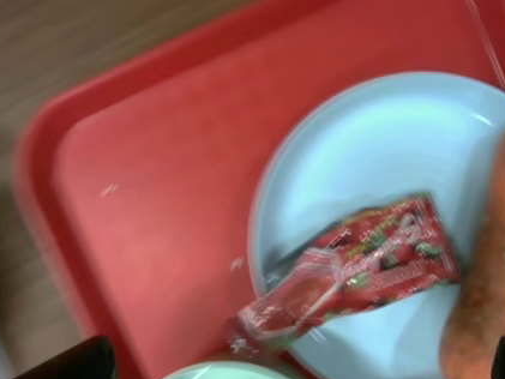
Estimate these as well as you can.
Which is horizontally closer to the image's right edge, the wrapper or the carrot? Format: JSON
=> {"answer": "the carrot"}
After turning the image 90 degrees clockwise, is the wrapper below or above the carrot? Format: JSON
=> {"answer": "above"}
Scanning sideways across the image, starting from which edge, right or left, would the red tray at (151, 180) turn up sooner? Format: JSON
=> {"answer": "left"}
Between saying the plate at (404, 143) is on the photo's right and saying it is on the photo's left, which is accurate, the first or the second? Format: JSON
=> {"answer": "the first"}
